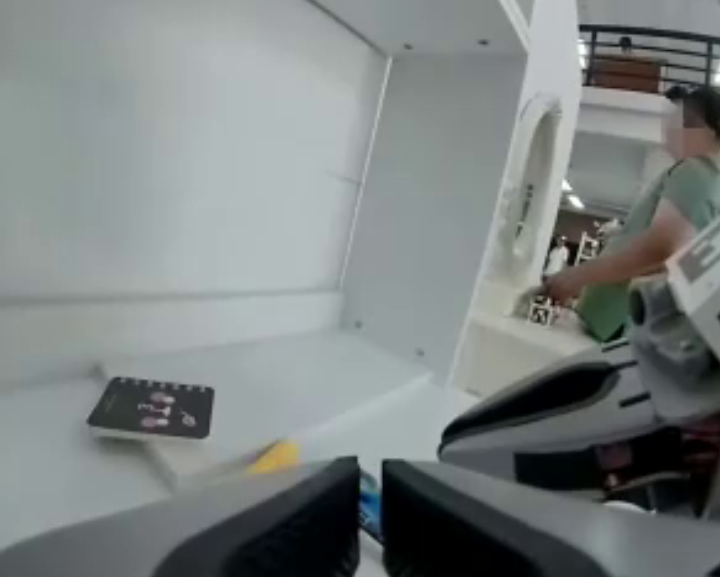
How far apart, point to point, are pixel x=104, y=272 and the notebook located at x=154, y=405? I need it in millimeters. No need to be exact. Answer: Approx. 163 mm.
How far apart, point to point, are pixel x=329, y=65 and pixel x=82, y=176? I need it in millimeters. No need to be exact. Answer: Approx. 370 mm.
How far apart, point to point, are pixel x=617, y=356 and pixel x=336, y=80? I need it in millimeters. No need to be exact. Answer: Approx. 531 mm.
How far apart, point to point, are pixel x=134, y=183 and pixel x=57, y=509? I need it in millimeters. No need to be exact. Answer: Approx. 312 mm.
